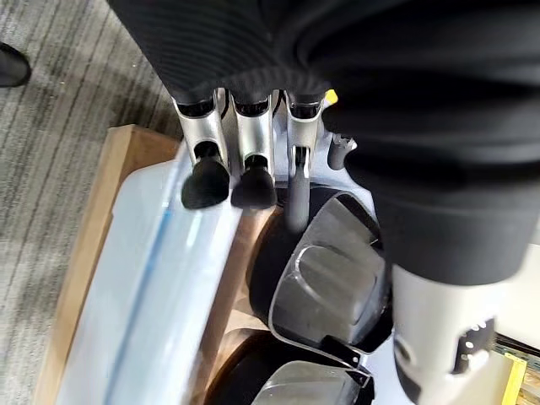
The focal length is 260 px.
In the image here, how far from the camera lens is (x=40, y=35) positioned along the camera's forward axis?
42.9 cm

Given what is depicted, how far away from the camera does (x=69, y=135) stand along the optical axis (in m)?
0.472

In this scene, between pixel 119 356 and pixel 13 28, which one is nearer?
pixel 119 356

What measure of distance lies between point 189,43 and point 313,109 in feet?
0.250

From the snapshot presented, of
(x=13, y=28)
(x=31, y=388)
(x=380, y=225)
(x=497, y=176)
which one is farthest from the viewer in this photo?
(x=31, y=388)

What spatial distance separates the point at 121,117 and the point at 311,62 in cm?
57.1

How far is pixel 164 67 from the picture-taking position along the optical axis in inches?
3.00

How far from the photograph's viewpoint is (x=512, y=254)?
0.050 meters

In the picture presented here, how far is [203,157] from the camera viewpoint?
0.116 metres

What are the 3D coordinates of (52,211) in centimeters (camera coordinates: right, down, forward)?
(-40.1, -1.2, 47.5)

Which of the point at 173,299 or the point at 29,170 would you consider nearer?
the point at 173,299

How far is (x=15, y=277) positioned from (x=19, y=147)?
0.225 m

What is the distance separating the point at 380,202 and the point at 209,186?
0.067 m

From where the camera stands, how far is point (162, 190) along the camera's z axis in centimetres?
24.1

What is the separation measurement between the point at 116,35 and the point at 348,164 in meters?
0.618

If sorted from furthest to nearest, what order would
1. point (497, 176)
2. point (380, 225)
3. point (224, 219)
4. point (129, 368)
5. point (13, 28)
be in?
point (13, 28) > point (129, 368) > point (224, 219) > point (380, 225) > point (497, 176)

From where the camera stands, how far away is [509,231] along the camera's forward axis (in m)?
0.048

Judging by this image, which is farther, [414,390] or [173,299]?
[173,299]

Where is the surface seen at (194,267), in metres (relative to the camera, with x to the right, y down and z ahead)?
(-0.052, 0.031, 0.169)

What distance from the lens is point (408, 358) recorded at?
72mm

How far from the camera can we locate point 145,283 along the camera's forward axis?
21.3 cm

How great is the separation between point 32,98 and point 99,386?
1.537 feet

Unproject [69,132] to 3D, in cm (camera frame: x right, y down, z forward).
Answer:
(-36.7, -15.2, 47.1)
